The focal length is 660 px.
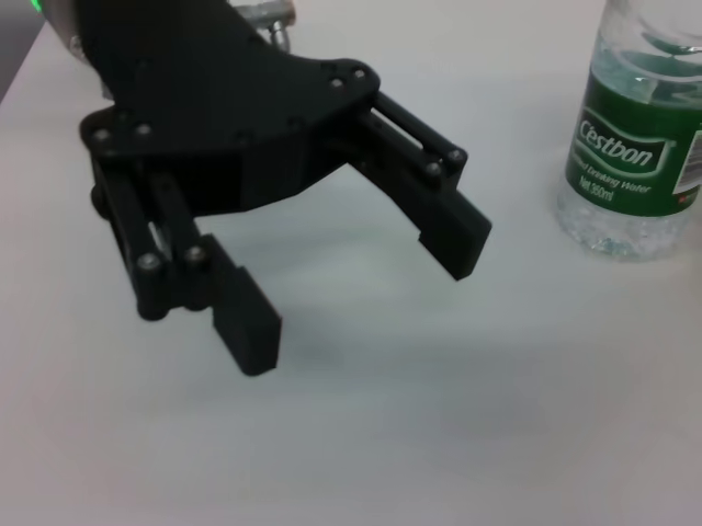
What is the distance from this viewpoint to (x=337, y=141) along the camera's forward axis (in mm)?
207

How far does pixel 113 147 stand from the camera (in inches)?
6.55

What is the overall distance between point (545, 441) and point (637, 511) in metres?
0.037

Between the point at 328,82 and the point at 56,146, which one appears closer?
the point at 328,82

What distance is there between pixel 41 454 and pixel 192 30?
161 millimetres

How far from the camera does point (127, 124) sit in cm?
17.2

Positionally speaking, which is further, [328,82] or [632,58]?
[632,58]

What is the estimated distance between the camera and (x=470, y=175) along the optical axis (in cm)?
36.9

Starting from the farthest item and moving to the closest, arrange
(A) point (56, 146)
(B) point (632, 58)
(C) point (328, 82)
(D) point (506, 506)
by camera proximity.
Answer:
(A) point (56, 146) → (B) point (632, 58) → (D) point (506, 506) → (C) point (328, 82)

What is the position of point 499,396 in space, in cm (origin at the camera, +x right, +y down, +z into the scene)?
(5.5, 5.1, 26.1)

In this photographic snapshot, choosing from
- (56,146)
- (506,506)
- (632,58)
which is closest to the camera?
(506,506)

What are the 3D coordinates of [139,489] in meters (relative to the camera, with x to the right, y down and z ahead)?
(-0.076, 0.078, 0.234)

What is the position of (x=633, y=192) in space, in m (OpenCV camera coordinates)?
(0.119, -0.032, 0.289)

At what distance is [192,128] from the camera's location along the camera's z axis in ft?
0.573

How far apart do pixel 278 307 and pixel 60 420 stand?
9.6cm

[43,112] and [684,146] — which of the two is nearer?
[684,146]

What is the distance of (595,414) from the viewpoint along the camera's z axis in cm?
25.4

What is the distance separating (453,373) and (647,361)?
7.9 cm

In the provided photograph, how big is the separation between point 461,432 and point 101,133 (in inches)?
6.38

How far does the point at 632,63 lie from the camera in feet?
0.851

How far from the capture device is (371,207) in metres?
0.349

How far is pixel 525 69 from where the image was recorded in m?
0.460

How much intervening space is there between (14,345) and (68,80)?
0.238 meters
